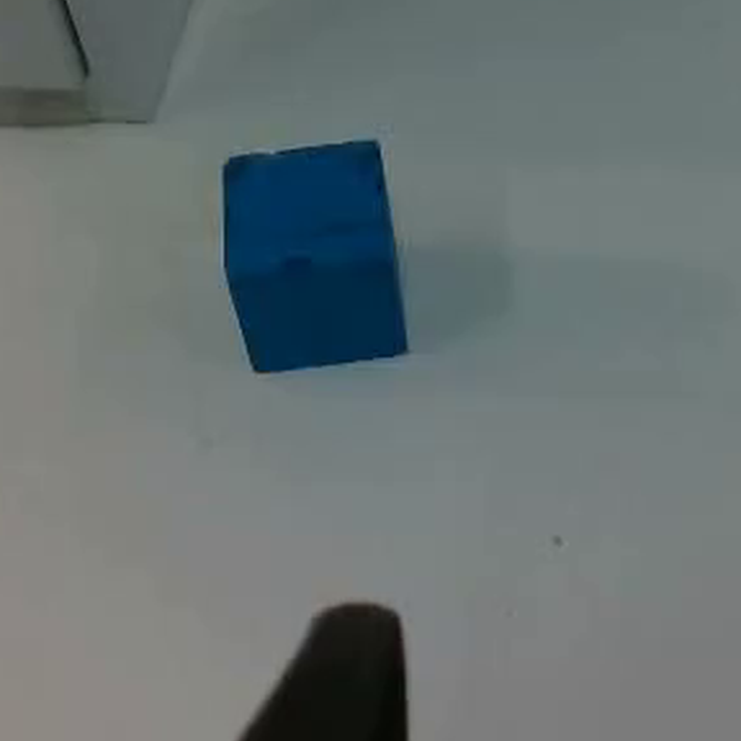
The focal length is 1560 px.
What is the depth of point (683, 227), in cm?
52.5
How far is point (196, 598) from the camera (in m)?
0.44
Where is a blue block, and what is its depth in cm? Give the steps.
Pixel: (312, 274)
Endpoints: (297, 151), (323, 363)
Size in the image = sqrt((323 - 297)**2 + (363 - 151)**2) = 214 px
Actual size ~ 6.6 cm
Depth = focal length * actual size / size in the image = 1560 * 6.6 / 214 = 48.1 cm
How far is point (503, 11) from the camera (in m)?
0.60
